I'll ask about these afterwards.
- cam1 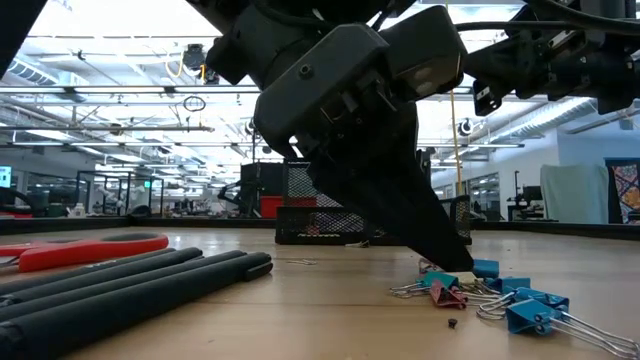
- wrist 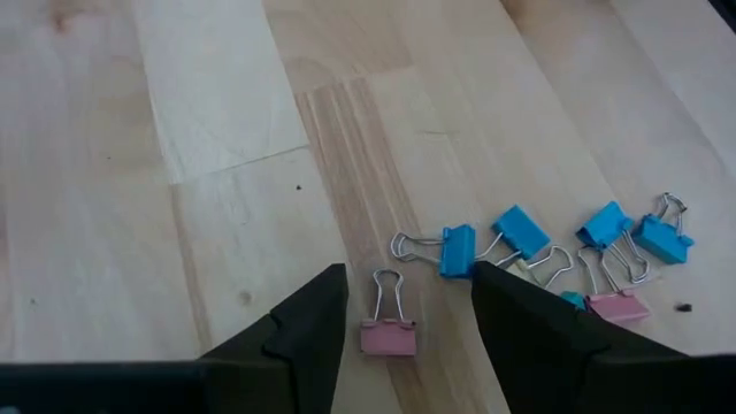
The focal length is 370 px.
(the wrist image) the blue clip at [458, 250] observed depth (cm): 11.3
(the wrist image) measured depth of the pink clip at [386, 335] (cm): 10.6
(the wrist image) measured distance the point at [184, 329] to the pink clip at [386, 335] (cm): 5.8
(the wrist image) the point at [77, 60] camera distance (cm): 12.8
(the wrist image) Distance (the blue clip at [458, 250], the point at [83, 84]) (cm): 13.7
